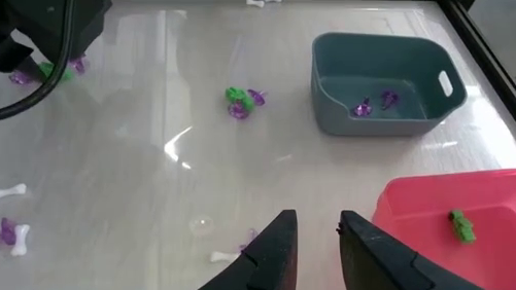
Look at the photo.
### how far to the blue-grey bin at [383, 83] from the fingertips
A) 141.9 cm B) 54.6 cm C) 33.9 cm D) 88.0 cm
C)

### Report fingertip-to-pink bin at [502, 226] range.
A) 20.4 cm B) 43.1 cm C) 14.0 cm D) 29.7 cm
D)

